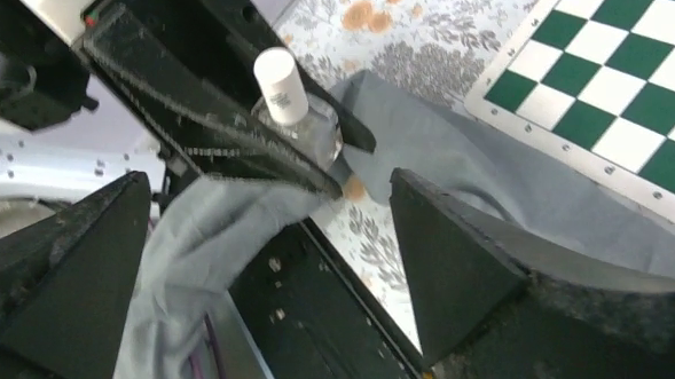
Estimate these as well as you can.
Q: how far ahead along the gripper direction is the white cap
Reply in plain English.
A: Along where the gripper points, the separation between its tips and the white cap is 2.1 inches.
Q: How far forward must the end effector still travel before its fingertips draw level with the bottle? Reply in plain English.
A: The axial distance from the jaws to the bottle is 1.9 inches.
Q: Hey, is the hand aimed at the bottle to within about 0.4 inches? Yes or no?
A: No.
